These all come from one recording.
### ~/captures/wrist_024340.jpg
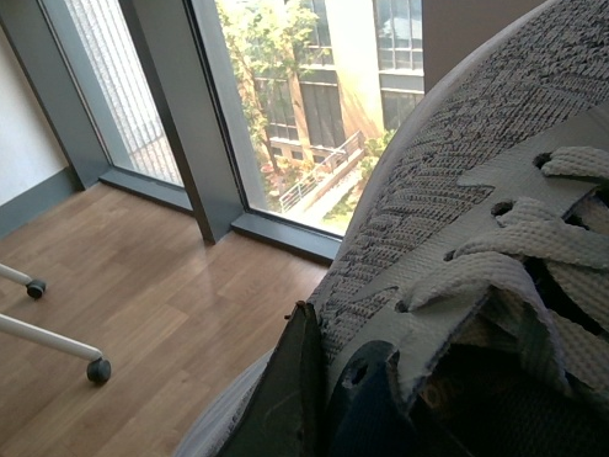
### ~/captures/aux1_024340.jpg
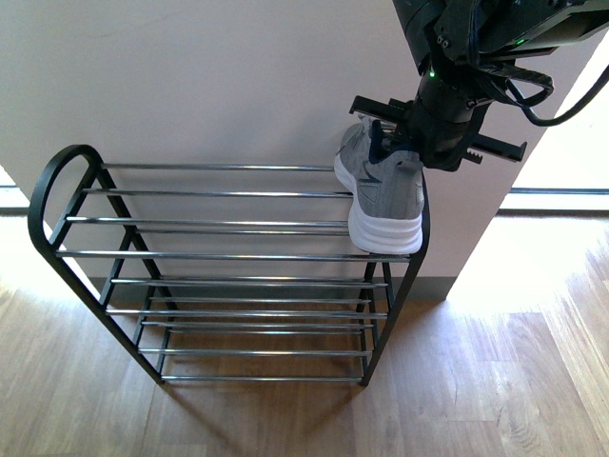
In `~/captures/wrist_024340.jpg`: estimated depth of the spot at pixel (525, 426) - 0.3 feet
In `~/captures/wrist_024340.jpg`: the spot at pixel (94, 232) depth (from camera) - 5.6 feet
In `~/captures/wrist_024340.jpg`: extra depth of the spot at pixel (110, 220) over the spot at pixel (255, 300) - 1.6 feet
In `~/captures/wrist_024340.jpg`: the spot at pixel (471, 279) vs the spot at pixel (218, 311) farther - The spot at pixel (218, 311)
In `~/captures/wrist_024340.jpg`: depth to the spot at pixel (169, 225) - 5.5 feet
